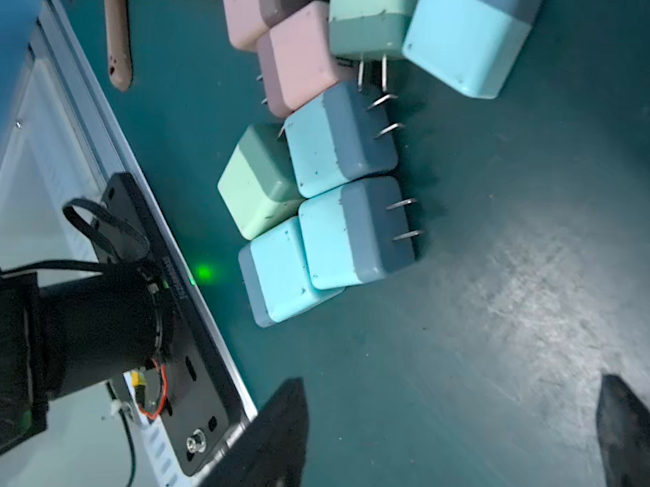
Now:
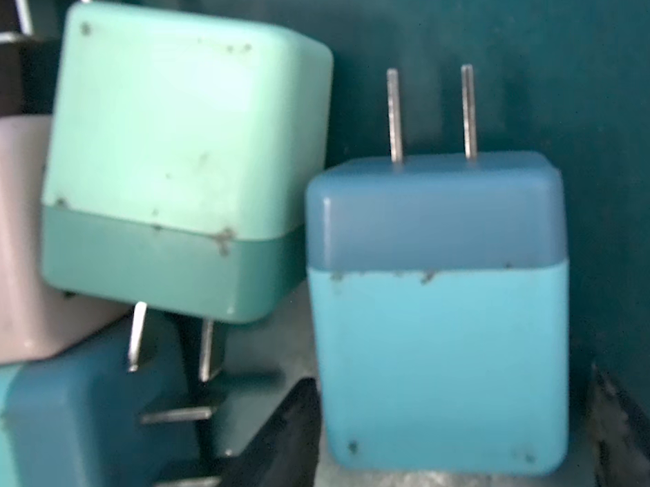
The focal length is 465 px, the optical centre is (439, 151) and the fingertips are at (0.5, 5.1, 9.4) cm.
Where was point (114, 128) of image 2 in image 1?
out of view
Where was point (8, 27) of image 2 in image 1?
out of view
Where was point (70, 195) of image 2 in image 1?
[336, 15]
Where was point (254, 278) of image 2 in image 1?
[395, 28]
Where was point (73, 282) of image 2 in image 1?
[340, 49]
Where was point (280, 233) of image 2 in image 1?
[403, 10]
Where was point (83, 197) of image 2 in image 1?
[340, 15]
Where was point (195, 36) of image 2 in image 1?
out of view
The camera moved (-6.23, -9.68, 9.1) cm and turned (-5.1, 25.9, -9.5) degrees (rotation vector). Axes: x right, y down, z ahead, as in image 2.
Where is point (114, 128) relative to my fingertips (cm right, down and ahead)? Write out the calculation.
In image 1: out of view, so can't triangulate
Depth by eye ≈ 7.6 cm
Right of the camera = (x - centre x) * depth / focal length = (114 - 439) * 7.6 / 465 = -5.3 cm
Down from the camera = (y - centre y) * depth / focal length = (128 - 151) * 7.6 / 465 = -0.4 cm
Offset = (right, down, depth) - fingertips = (-5.3, -0.4, 7.6) - (0.5, 5.1, 9.4) = (-5.8, -5.5, -1.8) cm
Would closing now pinch that exact spot? no
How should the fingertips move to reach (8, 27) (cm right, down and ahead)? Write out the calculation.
In image 1: out of view, so can't triangulate
Depth by eye ≈ 9.6 cm
Right of the camera ≈ -8.9 cm
Down from the camera ≈ -2.4 cm
Offset = (right, down, depth) - fingertips = (-8.9, -2.4, 9.6) - (0.5, 5.1, 9.4) = (-9.4, -7.5, 0.2) cm
Would closing now pinch that exact spot? no
